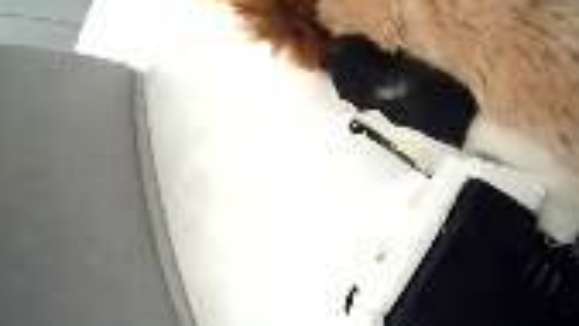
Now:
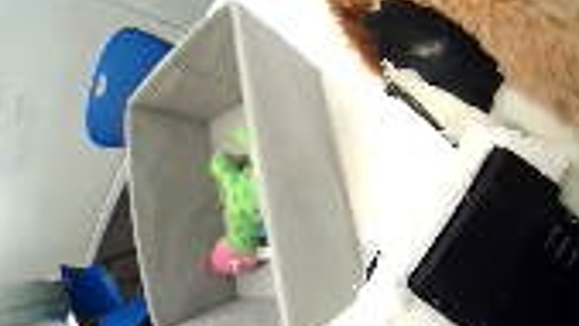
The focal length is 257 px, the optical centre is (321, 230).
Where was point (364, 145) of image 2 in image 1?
[211, 242]
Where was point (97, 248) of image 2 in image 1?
hidden
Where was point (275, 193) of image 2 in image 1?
out of view
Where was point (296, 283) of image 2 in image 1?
out of view
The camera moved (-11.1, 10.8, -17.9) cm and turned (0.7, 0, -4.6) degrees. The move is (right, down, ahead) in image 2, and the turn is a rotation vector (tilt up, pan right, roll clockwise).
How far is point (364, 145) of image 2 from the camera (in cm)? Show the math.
Match in image 1: (211, 242)
Lens distortion: small
Without the rotation = (211, 242) rotated by (-0.7, 0, 4.6) degrees = (210, 236)
Disparity in x = 210 - 364 = -154 px
Pixels from centre = 210 - 321 = -111 px
Depth = (focal length × move right - pixels from centre × move ahead) / disparity = (257 × (-11.1) - (-111) × (-17.9)) / (-154) = (-2852.7 - 1986.9) / (-154) = -4839.6 / (-154) = 31.4 cm
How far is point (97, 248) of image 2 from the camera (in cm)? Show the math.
Match in image 1: hidden, so can't triangulate
Depth ≈ 312.8 cm
